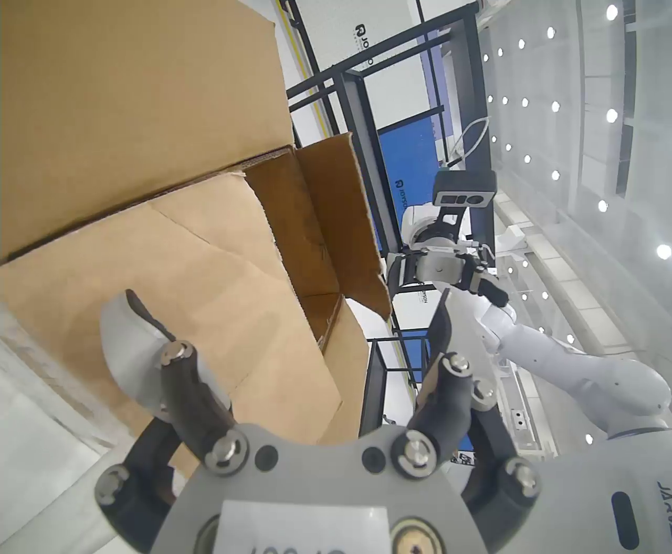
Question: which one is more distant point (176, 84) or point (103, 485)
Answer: Point (176, 84)

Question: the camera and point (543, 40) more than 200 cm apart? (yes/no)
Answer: Yes

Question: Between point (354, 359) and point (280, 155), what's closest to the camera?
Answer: Point (280, 155)

